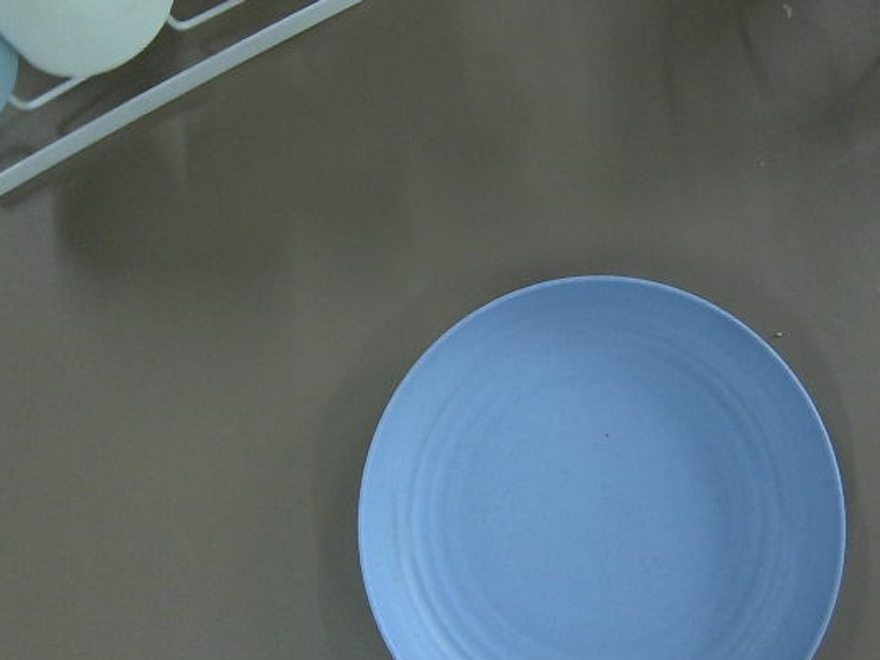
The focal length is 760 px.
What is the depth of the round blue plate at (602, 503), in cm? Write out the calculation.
True size: about 22.7 cm
Opposite edges: (360, 505), (841, 505)
Size in the image = 841 - 360 = 481 px
Distance = focal length * true size / size in the image = 760 * 22.7 / 481 = 35.9 cm
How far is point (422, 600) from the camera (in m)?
0.36
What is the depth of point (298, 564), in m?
0.37
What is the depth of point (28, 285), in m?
0.39
